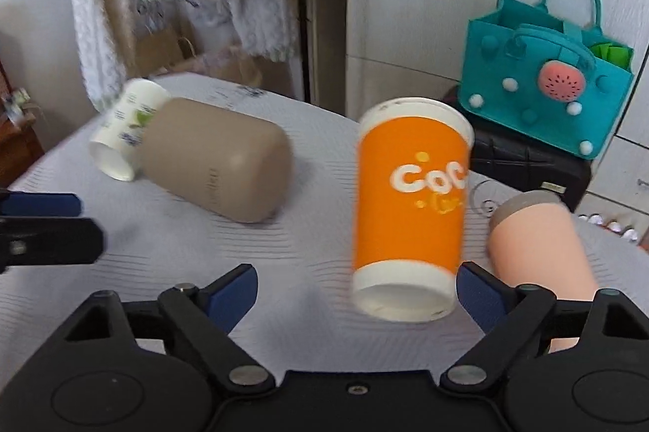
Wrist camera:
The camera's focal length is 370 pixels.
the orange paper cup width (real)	2.6 inches
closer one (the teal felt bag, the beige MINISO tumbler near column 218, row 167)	the beige MINISO tumbler
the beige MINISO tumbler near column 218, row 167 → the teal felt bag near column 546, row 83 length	20.0 inches
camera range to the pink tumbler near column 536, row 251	7.8 inches
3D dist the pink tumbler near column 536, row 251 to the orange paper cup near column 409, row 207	3.2 inches
